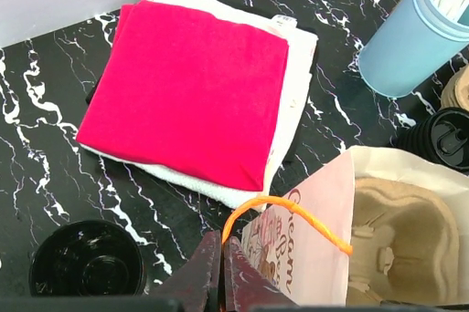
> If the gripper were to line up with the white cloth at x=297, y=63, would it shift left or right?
Right.
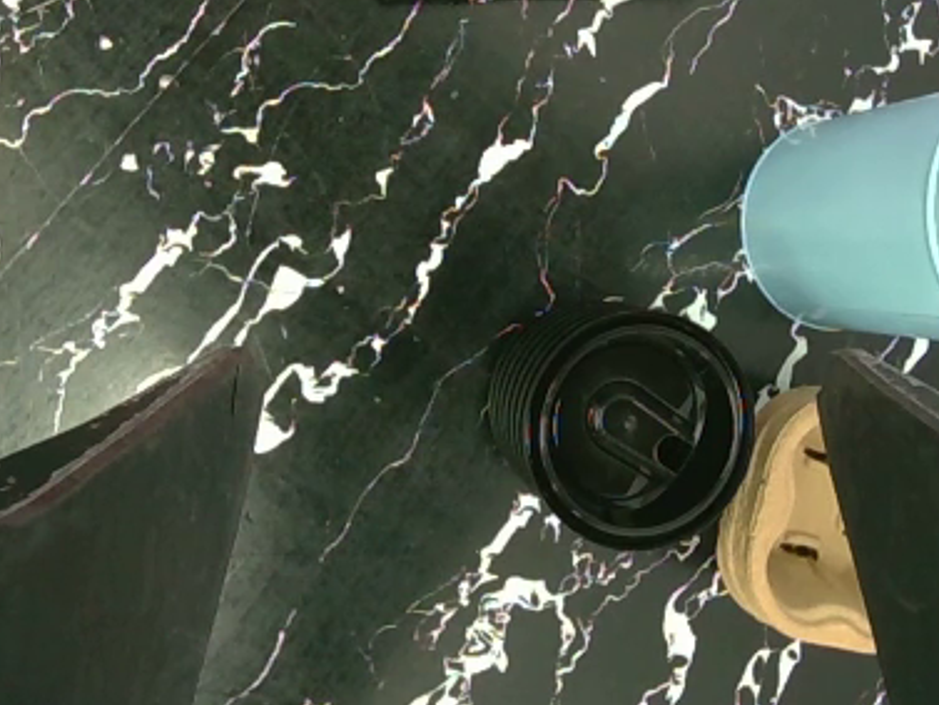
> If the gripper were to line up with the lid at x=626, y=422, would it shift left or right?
Right.
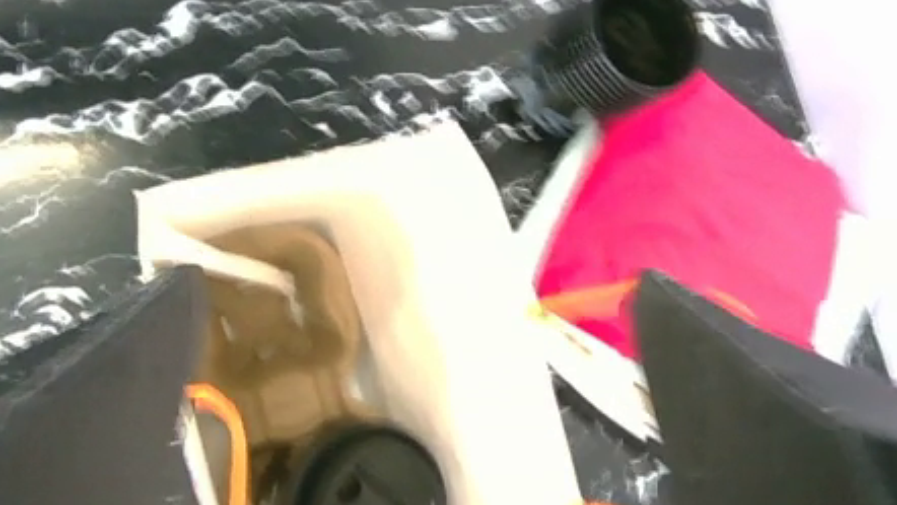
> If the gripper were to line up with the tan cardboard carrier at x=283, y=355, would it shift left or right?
Left.
